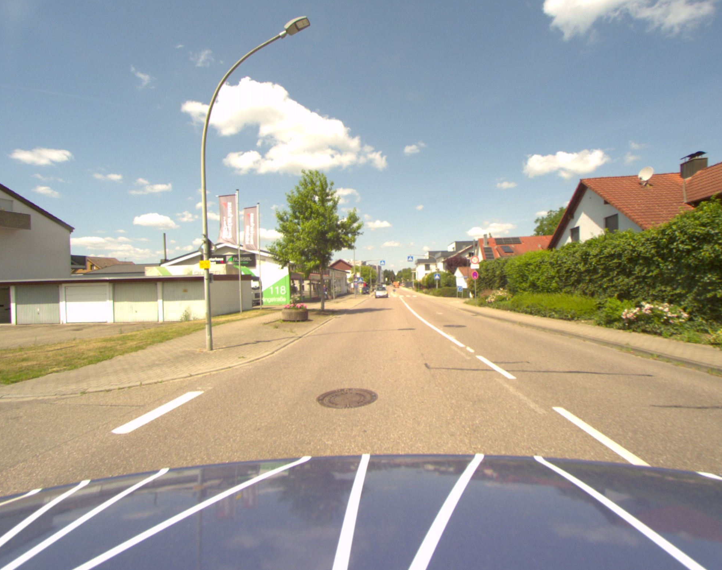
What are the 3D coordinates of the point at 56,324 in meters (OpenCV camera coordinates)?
(-16.58, 2.13, 18.53)

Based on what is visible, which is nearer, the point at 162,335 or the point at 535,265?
the point at 162,335

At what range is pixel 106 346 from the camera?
395 inches

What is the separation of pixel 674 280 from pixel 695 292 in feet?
1.88

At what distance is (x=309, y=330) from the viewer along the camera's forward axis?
13304mm

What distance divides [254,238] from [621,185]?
22.9 metres

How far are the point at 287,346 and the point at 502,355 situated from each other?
19.4ft

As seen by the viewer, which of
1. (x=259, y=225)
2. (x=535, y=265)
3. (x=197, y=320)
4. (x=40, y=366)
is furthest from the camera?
(x=259, y=225)

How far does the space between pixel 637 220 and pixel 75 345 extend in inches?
935

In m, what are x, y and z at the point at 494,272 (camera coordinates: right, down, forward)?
(9.52, -0.90, 23.86)

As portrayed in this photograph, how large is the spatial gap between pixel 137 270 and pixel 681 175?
60449 mm

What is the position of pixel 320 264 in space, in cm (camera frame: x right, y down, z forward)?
(-218, -107, 1796)

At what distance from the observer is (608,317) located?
1020cm

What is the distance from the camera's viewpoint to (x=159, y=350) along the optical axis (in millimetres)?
9528

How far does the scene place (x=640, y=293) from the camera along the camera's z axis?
1017 cm

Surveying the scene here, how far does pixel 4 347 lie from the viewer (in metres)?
11.7

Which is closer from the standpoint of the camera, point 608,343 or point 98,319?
point 608,343

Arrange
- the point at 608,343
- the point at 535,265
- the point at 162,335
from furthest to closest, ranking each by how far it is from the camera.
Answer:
1. the point at 535,265
2. the point at 162,335
3. the point at 608,343

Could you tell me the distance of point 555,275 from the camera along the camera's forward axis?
1520 cm

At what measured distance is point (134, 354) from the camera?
9.04 meters

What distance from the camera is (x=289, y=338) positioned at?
11.2 meters

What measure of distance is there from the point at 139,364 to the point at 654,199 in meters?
24.0

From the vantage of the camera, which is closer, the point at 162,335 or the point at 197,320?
the point at 162,335
